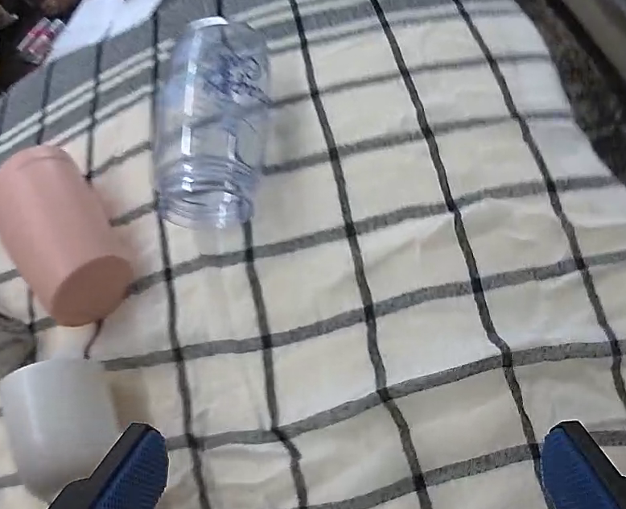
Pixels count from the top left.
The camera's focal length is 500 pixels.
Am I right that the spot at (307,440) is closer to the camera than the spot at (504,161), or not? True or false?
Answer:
True.
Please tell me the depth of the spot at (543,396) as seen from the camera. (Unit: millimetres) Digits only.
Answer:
219
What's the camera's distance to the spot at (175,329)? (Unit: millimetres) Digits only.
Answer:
282
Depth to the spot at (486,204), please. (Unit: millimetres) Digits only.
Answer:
267
